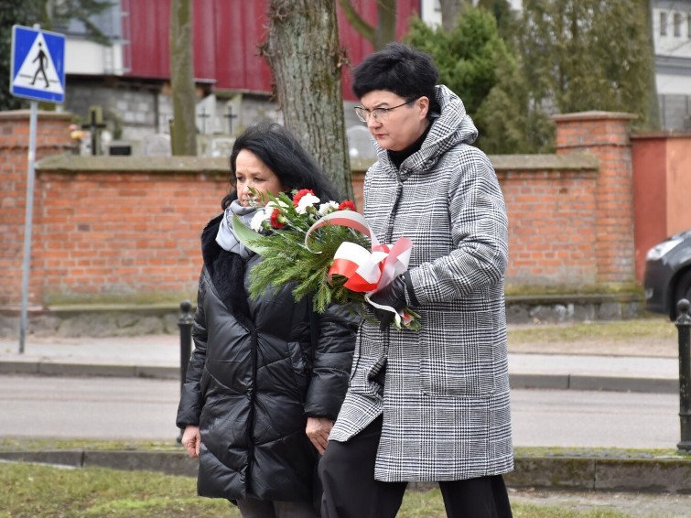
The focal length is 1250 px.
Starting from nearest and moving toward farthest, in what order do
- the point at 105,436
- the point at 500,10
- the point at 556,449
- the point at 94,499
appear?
the point at 94,499 < the point at 556,449 < the point at 105,436 < the point at 500,10

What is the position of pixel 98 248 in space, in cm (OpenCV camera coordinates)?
(-320, -14, 1619)

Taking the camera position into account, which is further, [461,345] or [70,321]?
[70,321]

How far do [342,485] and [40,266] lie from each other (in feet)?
42.1

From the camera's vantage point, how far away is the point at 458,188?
382 cm

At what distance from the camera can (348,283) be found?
3.72 meters

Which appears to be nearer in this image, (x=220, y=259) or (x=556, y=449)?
(x=220, y=259)

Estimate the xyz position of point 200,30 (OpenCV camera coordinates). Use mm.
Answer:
(-4943, -7805, 42786)

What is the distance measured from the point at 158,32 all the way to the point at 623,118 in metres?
27.4

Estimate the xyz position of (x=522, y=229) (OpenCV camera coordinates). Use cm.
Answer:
(244, -41, 1734)

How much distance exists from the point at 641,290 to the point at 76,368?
815 cm

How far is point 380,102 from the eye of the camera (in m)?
3.92

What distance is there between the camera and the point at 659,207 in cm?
1760

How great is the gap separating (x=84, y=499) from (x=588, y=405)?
5.91m

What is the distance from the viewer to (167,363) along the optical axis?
13427mm

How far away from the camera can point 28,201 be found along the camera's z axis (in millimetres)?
14332

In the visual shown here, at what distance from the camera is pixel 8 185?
1596 cm

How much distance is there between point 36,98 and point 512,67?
40.6 feet

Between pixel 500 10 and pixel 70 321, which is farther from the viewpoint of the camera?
pixel 500 10

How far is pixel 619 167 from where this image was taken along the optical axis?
17490 mm

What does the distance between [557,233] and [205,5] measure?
91.9 feet

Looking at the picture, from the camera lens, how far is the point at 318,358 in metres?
4.19

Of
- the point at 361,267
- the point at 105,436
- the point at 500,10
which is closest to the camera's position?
the point at 361,267
